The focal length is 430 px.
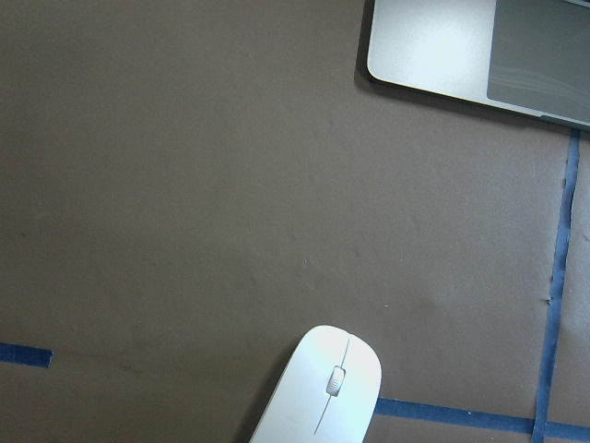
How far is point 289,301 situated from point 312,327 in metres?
0.02

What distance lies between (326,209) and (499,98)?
142 mm

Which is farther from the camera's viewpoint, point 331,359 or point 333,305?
point 333,305

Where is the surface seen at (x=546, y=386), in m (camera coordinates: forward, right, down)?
(0.281, 0.165, 0.107)

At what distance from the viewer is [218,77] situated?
26.3 centimetres

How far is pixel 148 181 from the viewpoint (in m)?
0.25

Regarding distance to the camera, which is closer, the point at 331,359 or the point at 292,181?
the point at 331,359

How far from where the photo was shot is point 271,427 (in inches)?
8.91

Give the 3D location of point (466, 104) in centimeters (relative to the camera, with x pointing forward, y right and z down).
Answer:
(29.1, 11.6, -8.1)

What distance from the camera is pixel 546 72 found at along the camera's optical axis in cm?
29.8

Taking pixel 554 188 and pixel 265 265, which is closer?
pixel 265 265

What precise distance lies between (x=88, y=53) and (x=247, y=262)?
6.11 inches

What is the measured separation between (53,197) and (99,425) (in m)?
0.13

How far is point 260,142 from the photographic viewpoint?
0.868ft

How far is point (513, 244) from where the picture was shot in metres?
0.29

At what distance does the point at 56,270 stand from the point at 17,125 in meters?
0.09

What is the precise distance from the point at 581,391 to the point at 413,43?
0.26 m

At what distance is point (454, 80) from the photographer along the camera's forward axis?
0.28 metres

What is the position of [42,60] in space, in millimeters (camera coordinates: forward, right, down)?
(248, -146, -95)

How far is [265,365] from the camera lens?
254 millimetres

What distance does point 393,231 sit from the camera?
27.4cm
